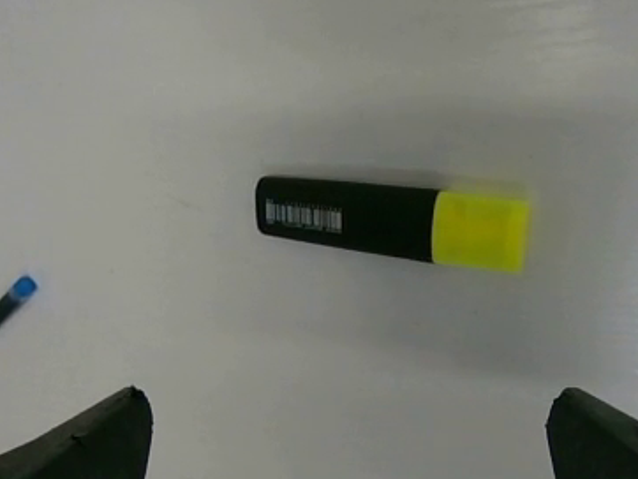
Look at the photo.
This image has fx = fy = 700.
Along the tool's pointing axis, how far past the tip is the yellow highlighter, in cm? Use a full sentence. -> Along the tool axis, the yellow highlighter sits beyond the tool tip by 10.3 centimeters.
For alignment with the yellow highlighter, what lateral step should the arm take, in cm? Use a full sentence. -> Lining my fingers up with the yellow highlighter takes a sideways move of 2.2 centimeters to the right.
